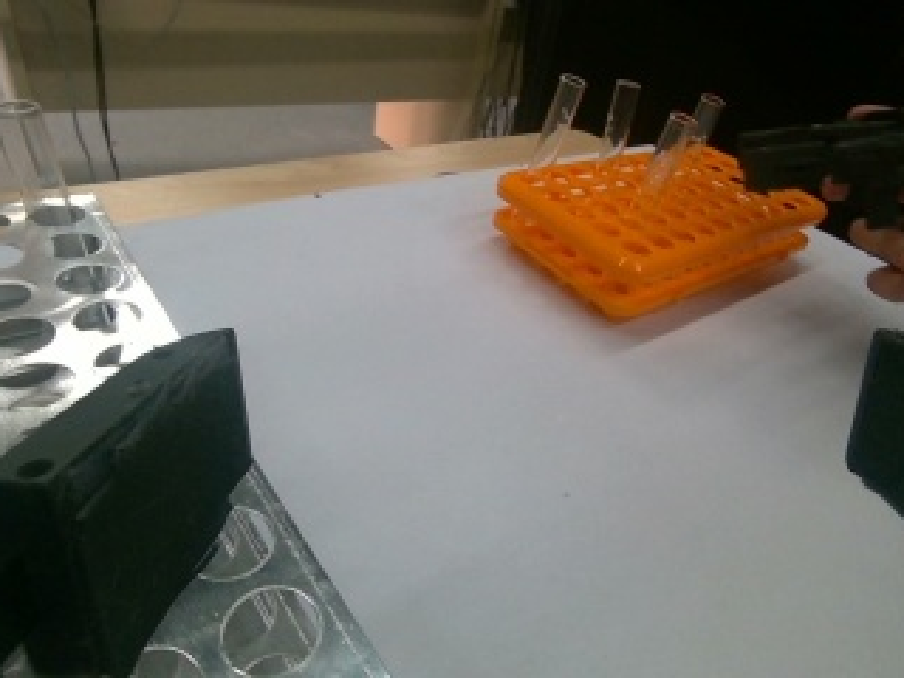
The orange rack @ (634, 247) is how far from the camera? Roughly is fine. Approximately 0.36 metres.
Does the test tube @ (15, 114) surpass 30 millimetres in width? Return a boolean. False
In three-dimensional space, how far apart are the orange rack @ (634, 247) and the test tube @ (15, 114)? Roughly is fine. Approximately 0.29 metres.
